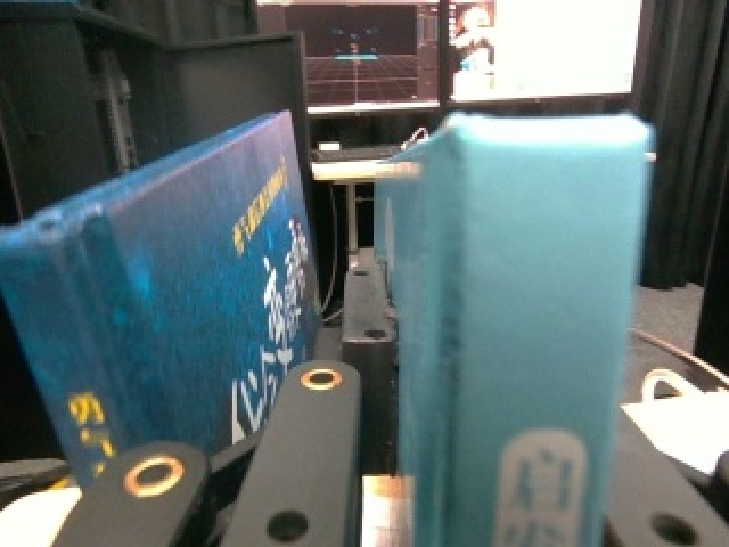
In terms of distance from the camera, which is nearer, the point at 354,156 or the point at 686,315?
the point at 354,156

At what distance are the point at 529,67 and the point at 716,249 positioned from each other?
2.672 ft

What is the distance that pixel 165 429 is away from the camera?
6.0 cm

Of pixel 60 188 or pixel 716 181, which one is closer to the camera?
pixel 60 188

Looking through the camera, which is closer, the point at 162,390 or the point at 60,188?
the point at 162,390

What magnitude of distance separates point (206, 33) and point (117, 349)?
201.5 cm

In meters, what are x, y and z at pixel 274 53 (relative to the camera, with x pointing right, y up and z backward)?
(-0.262, 0.641, -1.440)

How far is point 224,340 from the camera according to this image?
8.6 centimetres

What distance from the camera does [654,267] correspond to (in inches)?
91.96

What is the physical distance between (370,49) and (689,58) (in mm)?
1385

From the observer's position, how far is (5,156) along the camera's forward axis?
3.256 ft

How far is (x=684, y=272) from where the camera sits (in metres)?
2.355

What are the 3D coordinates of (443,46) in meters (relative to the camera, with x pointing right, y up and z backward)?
(0.256, 0.741, -1.613)

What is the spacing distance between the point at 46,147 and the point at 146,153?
0.566 meters

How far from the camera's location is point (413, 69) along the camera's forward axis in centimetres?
164.0

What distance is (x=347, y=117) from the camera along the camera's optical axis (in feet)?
5.433

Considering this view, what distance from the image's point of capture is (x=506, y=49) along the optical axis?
162.4 centimetres
